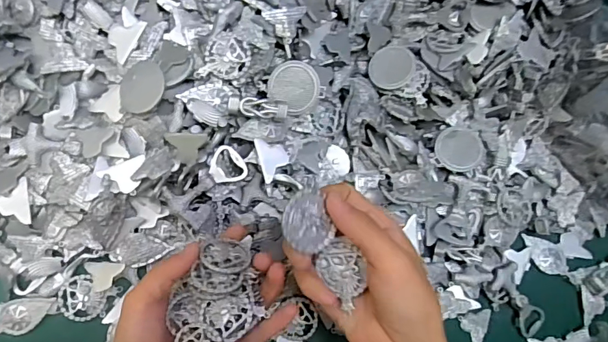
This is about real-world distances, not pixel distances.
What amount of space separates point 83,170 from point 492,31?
1.212 ft

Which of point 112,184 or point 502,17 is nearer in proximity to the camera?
point 112,184

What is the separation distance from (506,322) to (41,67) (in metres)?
0.44

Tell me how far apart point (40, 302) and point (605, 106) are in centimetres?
51.0

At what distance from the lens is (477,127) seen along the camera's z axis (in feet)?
1.40

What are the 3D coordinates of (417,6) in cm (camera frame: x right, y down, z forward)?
(10.0, -14.7, 43.9)

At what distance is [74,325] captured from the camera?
330 millimetres

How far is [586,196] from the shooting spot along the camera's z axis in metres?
0.46

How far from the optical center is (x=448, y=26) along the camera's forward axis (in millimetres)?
443

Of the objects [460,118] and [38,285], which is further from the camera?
[460,118]

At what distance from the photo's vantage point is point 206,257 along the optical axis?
0.30 metres

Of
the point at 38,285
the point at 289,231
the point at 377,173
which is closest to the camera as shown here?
the point at 289,231

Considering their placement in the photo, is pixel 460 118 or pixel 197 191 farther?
pixel 460 118

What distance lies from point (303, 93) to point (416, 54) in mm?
144

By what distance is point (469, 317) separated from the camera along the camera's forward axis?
0.41 m

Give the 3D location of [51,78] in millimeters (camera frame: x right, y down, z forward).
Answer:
(-198, -72, 346)

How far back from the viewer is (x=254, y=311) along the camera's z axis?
0.972 feet

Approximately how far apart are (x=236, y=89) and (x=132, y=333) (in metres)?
0.20

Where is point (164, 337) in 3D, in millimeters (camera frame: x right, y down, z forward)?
(-92, 109, 286)

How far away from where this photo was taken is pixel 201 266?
11.53 inches

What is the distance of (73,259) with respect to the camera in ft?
1.10

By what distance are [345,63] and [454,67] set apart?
0.11 metres

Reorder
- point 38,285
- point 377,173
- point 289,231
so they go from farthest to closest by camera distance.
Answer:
point 377,173
point 38,285
point 289,231
